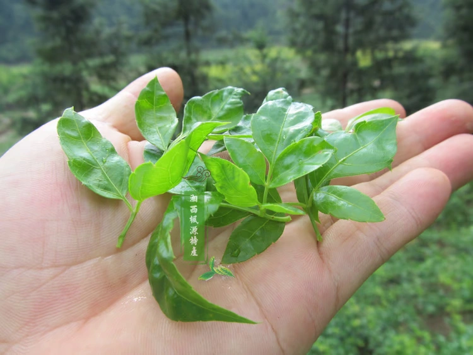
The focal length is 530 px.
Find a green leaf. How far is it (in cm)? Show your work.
Position in the image: (175, 283)
Endpoints: (151, 235), (202, 320)
Apparent size = √((202 - 151)² + (320 - 235)²) = 99 px
Actual size ≈ 3.9 cm
Distance = focal length × actual size / apparent size = 530 × 3.9 / 99 = 20.9 cm
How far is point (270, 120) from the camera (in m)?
0.25
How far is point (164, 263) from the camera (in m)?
0.21
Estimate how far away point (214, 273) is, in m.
0.24
